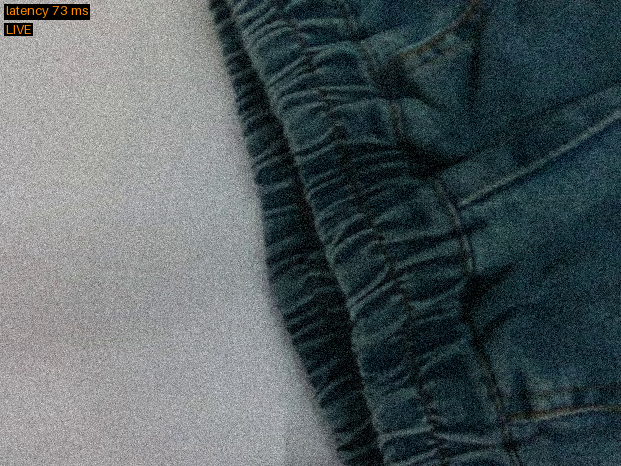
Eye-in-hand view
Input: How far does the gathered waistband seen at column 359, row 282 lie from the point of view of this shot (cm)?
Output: 18.3 centimeters
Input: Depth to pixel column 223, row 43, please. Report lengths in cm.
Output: 21.5 centimeters
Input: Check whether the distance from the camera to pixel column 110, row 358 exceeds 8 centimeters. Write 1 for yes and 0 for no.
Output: 1
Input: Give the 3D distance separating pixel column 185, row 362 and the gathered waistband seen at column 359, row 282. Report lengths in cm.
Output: 6.4 centimeters
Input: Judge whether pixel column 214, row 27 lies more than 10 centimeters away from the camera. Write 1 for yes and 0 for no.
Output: 1
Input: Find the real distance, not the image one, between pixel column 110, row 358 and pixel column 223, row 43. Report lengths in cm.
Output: 11.7 centimeters
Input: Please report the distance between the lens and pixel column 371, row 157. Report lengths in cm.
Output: 19.3 centimeters
